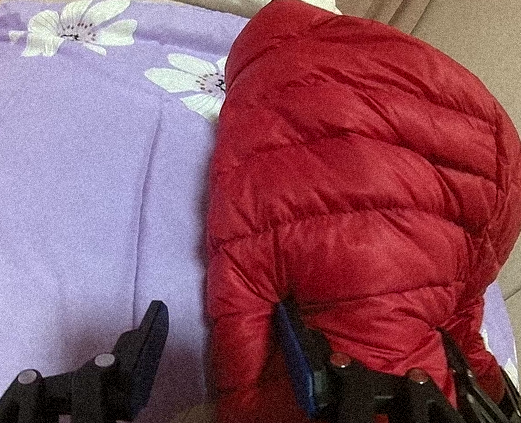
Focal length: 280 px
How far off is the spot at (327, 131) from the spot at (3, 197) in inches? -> 7.9
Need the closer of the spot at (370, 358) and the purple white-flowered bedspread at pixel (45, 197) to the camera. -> spot at (370, 358)
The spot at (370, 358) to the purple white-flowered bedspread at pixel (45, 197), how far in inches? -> 8.0
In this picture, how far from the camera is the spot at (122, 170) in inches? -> 7.1
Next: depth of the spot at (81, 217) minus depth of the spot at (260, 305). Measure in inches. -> 1.4
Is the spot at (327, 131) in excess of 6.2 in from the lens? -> No.
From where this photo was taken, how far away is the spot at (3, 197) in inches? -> 4.9
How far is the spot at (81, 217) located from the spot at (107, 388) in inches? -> 4.7
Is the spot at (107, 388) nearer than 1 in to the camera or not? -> No.
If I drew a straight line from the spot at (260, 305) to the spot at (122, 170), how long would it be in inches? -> 5.5
